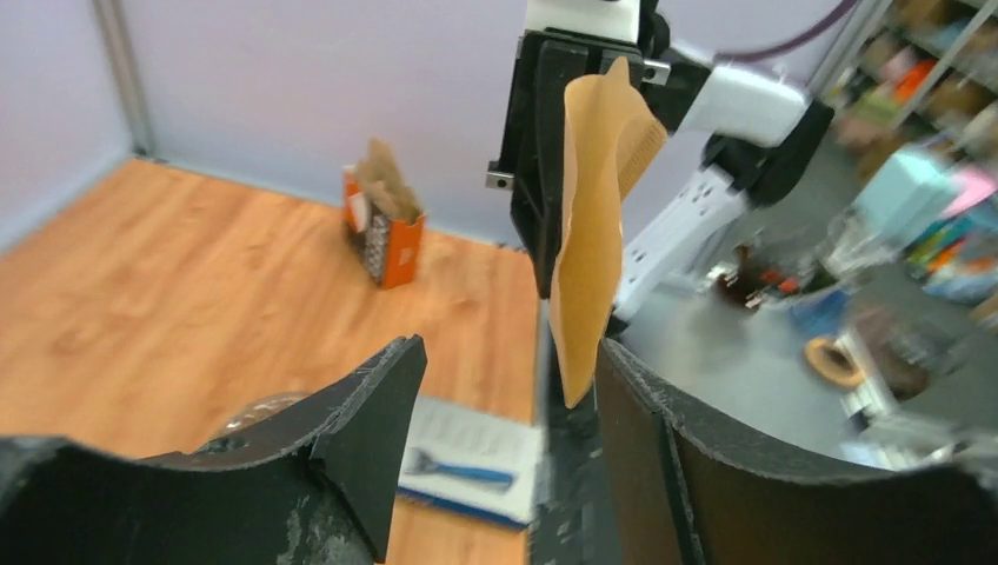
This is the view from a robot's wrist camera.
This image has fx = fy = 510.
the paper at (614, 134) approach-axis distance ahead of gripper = 7.2 centimeters
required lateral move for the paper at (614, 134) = right
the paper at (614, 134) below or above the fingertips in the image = above
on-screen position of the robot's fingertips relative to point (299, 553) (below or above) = above
